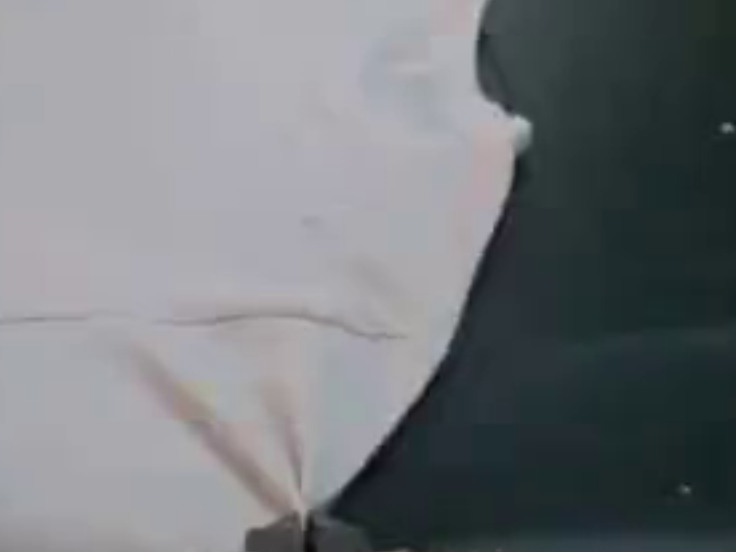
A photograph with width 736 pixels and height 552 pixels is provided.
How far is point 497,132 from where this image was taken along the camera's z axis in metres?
0.405

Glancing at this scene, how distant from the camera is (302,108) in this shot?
429mm

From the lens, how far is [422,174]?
37.6cm

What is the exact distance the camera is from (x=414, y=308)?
303 mm

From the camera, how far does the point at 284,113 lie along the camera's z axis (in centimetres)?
42.4

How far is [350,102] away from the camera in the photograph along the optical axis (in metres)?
0.434
